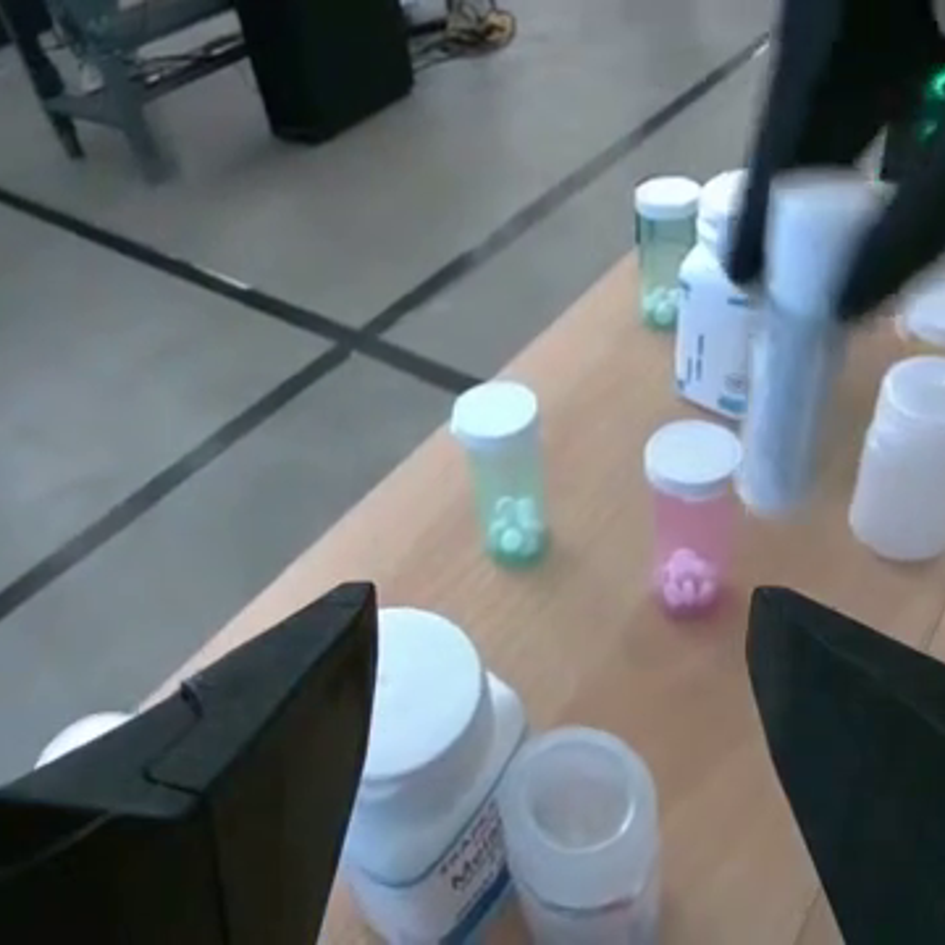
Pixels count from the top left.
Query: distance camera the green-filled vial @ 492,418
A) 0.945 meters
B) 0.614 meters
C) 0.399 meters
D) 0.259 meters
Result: D
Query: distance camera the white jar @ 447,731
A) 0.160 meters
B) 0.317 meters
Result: A
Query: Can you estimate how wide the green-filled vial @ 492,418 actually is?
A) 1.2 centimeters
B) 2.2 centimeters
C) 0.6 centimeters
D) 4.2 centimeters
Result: B
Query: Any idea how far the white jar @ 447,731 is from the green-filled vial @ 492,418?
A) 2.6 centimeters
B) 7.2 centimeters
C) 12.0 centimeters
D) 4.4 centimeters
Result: C
